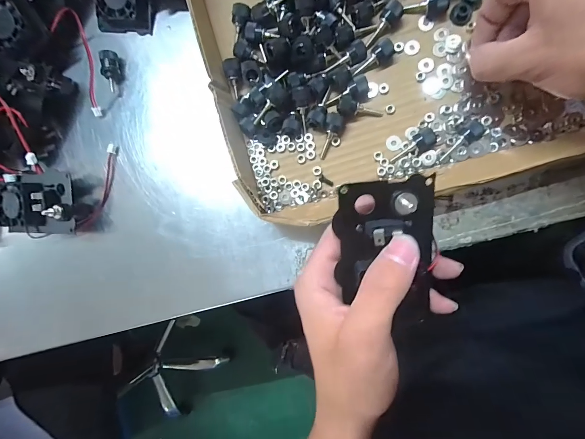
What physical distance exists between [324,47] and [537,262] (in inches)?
14.02

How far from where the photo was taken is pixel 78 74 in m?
0.290

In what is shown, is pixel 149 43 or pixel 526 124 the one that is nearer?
pixel 526 124

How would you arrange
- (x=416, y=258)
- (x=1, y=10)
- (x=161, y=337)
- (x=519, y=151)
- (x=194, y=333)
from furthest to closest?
(x=194, y=333)
(x=161, y=337)
(x=1, y=10)
(x=519, y=151)
(x=416, y=258)

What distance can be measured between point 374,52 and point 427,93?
0.052 meters

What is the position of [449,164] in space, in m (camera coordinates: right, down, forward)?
(0.120, -0.042, 0.240)

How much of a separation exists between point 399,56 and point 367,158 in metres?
0.084

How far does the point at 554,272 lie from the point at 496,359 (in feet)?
0.613

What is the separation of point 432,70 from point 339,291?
0.187 metres

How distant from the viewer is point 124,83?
284 millimetres

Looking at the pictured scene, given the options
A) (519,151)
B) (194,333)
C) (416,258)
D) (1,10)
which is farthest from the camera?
(194,333)

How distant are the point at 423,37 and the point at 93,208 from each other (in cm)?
31.6

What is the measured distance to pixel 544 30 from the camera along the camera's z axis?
176 mm

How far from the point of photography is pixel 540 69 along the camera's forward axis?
183 mm

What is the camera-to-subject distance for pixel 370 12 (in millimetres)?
242

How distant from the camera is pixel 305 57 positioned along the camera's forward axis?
0.238 m

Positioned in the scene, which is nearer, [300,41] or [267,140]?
[300,41]

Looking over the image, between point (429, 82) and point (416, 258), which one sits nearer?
point (416, 258)

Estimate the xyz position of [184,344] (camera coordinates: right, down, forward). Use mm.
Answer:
(-373, 430, 1085)

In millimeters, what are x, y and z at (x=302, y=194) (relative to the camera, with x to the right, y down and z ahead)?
(8, -21, 258)

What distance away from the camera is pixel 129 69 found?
0.282 meters

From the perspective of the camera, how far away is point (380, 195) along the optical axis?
0.571 ft

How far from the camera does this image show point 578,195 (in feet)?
0.770
